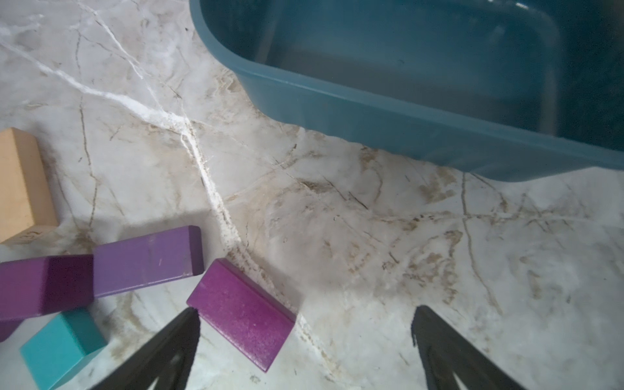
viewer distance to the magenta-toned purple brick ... 13 cm.
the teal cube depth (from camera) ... 13 cm.
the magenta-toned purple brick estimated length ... 6 cm.
